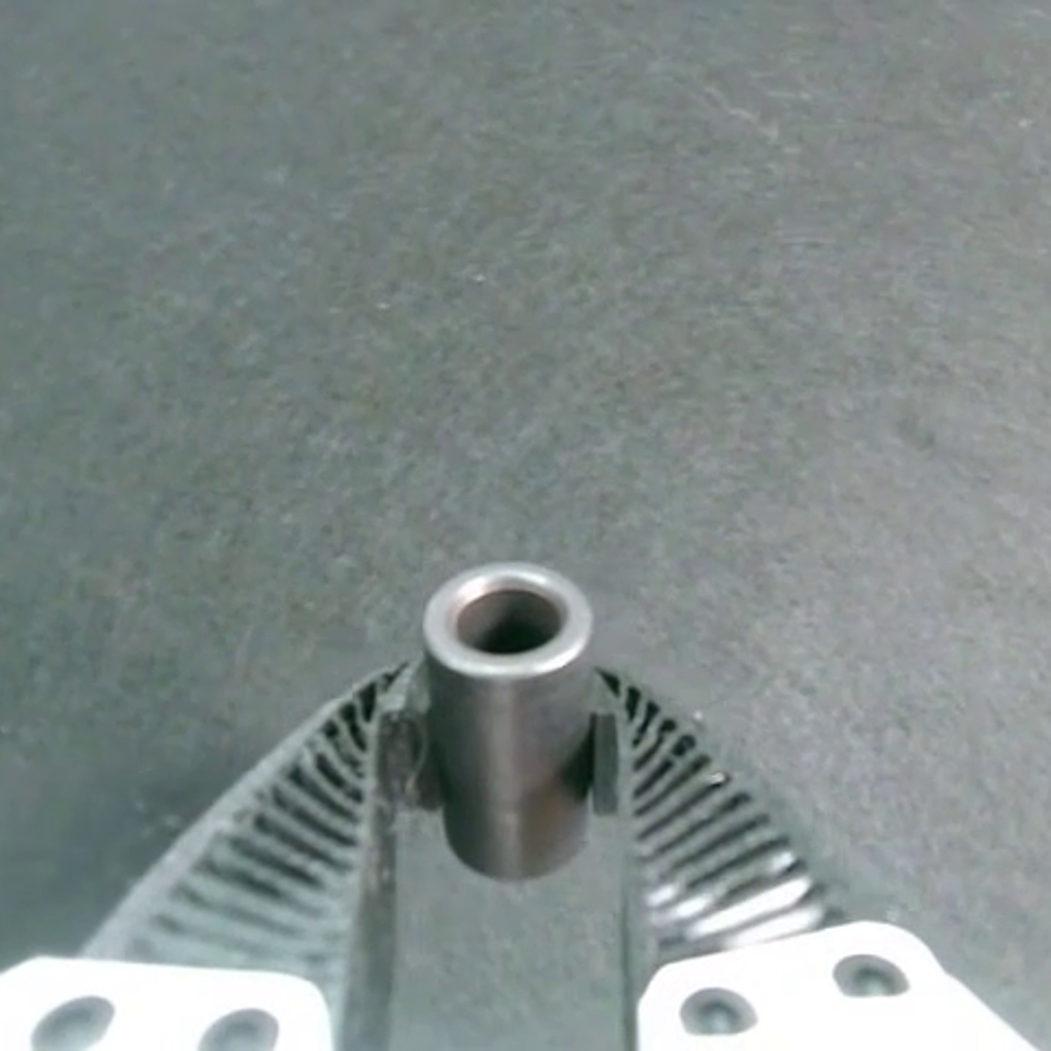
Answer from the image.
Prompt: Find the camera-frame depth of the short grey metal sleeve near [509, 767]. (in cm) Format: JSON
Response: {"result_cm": 11.5}

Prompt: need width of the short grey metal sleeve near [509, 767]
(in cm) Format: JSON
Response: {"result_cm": 1.9}

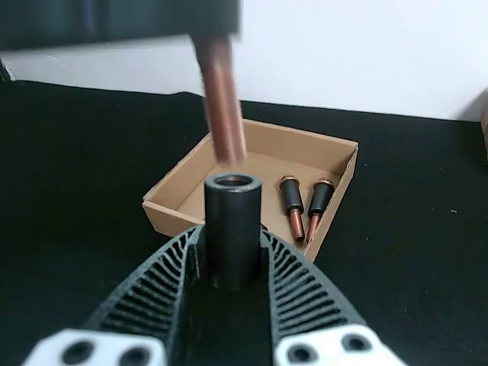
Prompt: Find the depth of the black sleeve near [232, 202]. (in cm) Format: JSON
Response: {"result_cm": 11.1}

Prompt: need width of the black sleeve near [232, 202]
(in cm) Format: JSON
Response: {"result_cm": 1.9}

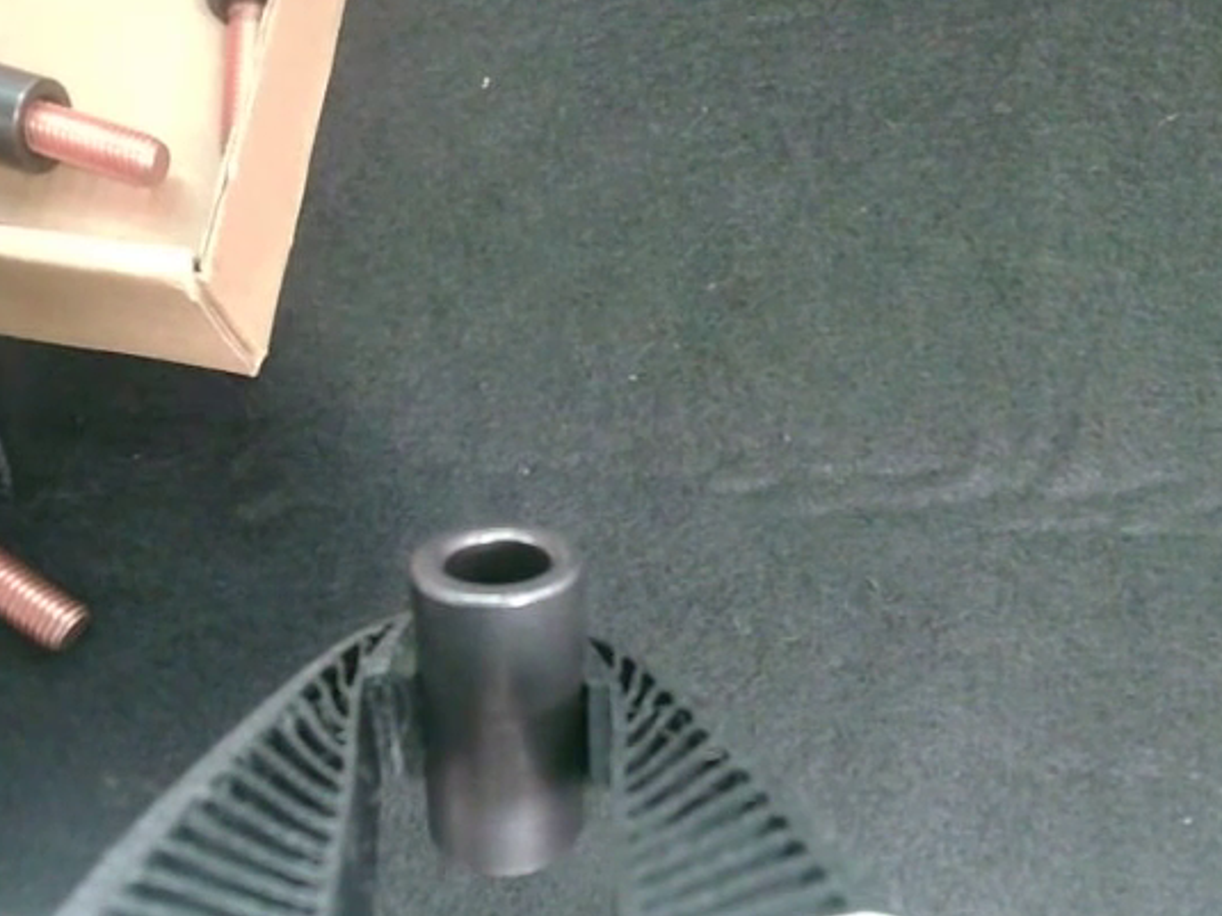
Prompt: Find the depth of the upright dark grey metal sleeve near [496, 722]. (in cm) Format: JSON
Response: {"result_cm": 11.3}

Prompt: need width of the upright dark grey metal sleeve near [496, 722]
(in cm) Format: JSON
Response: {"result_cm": 2.0}

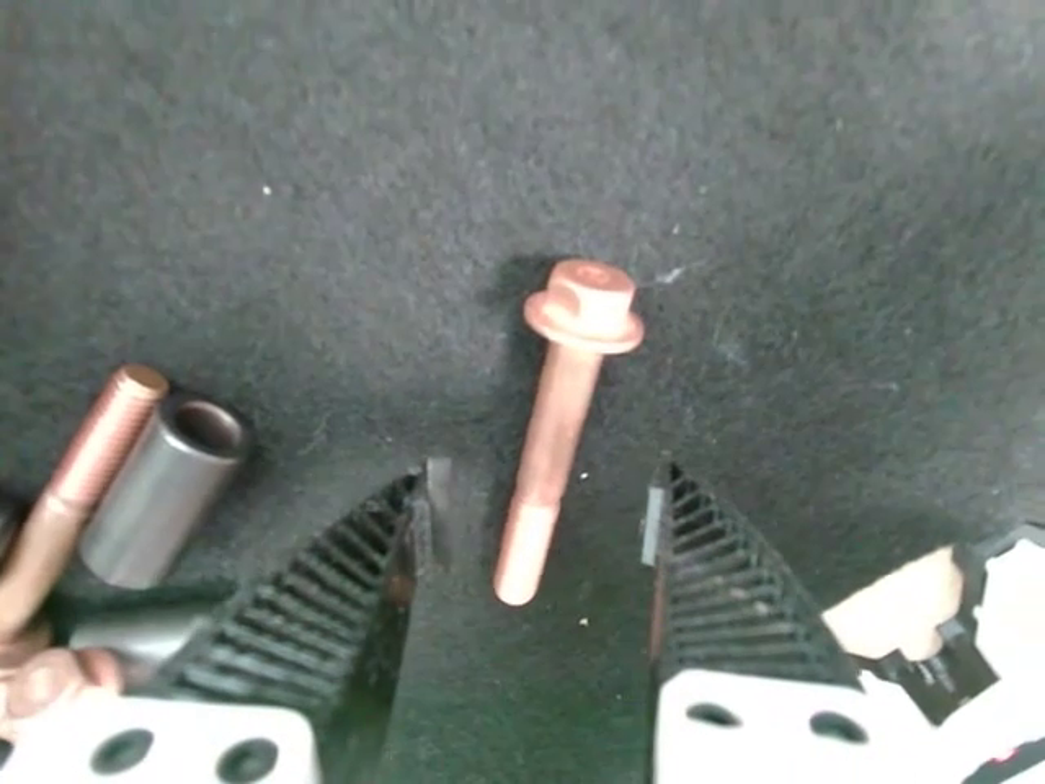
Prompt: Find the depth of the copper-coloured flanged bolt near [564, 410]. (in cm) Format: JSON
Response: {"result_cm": 13.8}

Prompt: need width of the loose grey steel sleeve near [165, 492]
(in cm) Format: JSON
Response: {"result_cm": 1.7}

